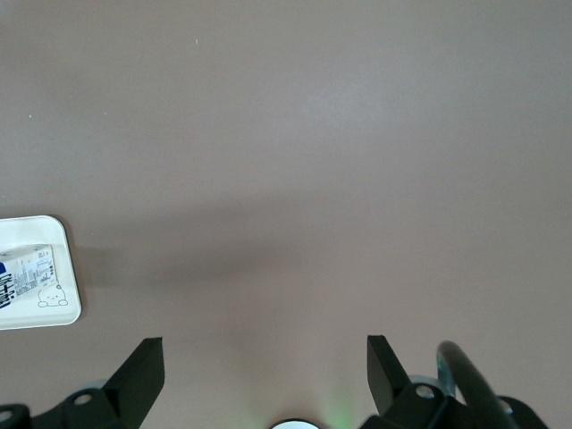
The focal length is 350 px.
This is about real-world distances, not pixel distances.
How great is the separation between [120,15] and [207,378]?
68.8cm

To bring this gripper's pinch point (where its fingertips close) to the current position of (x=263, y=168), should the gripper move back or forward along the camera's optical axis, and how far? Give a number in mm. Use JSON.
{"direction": "forward", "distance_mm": 452}

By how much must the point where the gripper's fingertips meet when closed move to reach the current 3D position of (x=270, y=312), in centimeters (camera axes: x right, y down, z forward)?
(-2.4, 12.7, 50.5)

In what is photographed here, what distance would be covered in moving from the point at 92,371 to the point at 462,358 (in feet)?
2.556

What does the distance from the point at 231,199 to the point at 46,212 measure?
1.149 feet

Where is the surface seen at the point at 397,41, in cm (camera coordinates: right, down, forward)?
(18.1, -28.9, 56.9)

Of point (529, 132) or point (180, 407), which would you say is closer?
point (529, 132)

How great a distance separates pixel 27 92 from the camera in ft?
1.965

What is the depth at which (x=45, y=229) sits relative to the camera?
2.105 feet

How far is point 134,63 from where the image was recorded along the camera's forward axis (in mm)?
586

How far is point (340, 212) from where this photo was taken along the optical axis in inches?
24.73

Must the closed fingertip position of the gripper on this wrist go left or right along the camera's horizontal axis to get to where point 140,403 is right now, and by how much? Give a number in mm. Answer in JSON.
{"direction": "left", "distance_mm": 43}

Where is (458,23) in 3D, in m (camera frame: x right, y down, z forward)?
(0.279, -0.316, 0.562)

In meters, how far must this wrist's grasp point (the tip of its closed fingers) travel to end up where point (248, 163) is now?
0.480

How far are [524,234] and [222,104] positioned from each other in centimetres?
59.2

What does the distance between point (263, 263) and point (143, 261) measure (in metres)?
0.228

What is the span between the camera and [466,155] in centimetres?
60.3

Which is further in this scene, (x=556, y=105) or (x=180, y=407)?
(x=180, y=407)

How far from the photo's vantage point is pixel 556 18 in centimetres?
55.8

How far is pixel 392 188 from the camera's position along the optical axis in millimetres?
618

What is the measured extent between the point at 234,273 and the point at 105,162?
0.309 metres

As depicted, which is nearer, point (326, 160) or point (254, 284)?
point (326, 160)

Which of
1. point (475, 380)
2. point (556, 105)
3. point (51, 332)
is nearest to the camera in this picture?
point (475, 380)

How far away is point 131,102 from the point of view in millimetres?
598

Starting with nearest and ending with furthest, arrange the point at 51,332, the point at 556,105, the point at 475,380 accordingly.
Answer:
1. the point at 475,380
2. the point at 556,105
3. the point at 51,332

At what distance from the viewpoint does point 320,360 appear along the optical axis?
68.7 centimetres

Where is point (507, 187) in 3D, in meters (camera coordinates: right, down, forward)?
(0.391, -0.051, 0.613)
